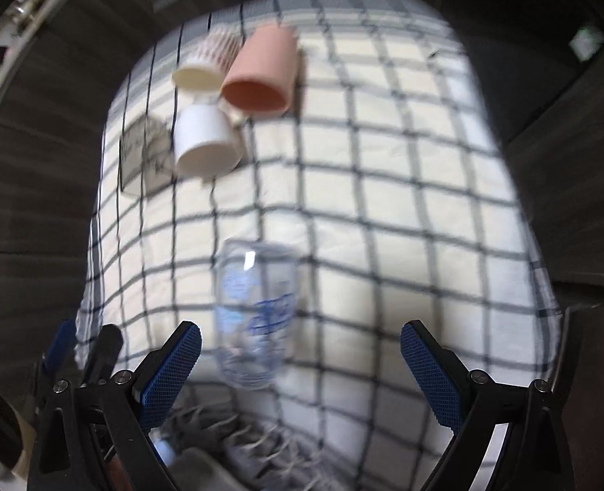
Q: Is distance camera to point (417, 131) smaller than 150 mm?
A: nope
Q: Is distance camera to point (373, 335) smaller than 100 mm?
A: nope
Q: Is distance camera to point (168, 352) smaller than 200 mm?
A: yep
